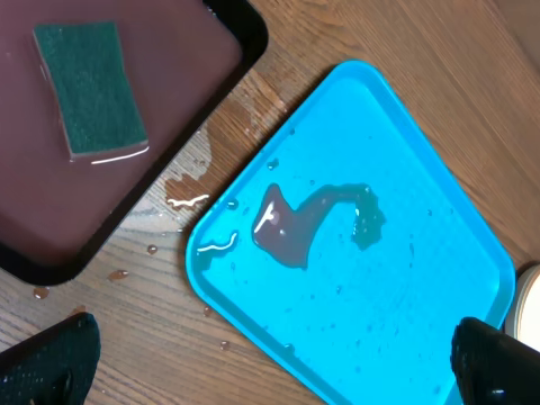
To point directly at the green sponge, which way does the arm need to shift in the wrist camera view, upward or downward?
Up
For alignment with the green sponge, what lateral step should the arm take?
Left 12.9 cm
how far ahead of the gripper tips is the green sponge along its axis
19.5 cm
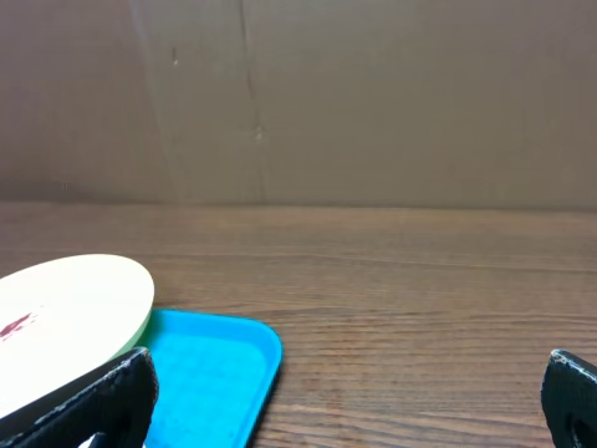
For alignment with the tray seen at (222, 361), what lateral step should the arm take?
Left 10.7 cm
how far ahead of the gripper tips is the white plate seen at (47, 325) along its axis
22.3 cm
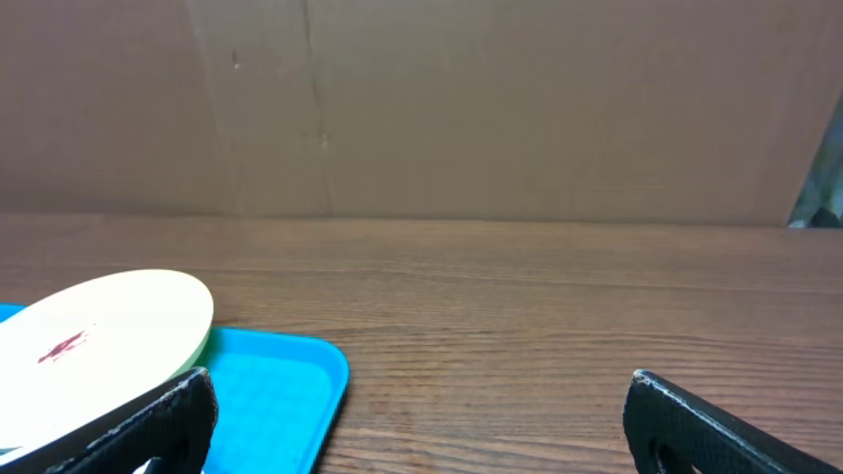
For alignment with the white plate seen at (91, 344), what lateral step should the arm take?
Left 28.6 cm
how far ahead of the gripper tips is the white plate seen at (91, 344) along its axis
22.2 cm
